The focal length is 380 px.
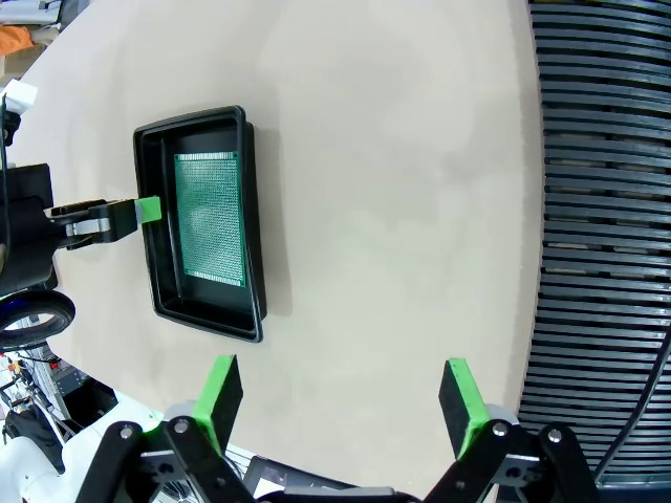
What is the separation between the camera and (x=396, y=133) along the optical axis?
0.23 meters

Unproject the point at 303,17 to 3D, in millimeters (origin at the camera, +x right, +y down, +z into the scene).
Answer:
(-24, -181, 236)

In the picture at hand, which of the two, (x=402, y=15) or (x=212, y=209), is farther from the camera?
(x=212, y=209)

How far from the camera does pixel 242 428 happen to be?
0.40 m

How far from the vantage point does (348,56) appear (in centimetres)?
23.2

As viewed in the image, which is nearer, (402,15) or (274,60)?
(402,15)

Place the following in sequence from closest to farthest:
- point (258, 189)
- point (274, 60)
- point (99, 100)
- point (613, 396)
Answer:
point (613, 396) < point (274, 60) < point (258, 189) < point (99, 100)

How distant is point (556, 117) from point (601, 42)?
0.186ft

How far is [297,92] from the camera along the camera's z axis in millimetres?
257

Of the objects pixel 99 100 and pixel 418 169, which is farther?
pixel 99 100

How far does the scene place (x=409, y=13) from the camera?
0.20 metres

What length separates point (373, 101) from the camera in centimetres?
23.5

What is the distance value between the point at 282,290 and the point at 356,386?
0.10m

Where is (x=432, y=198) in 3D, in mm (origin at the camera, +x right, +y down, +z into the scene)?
(64, -41, 238)

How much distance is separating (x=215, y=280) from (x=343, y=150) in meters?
0.18

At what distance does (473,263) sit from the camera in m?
0.24

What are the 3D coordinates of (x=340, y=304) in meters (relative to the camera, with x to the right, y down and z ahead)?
(0.004, 0.034, 0.292)

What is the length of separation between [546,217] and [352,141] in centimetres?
13.7

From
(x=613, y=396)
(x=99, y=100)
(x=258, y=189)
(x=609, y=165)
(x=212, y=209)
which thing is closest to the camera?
(x=609, y=165)

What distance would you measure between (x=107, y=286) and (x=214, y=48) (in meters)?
0.35

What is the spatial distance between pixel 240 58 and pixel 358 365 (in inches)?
10.68

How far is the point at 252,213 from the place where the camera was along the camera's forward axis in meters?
0.28

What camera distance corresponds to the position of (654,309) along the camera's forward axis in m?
0.17
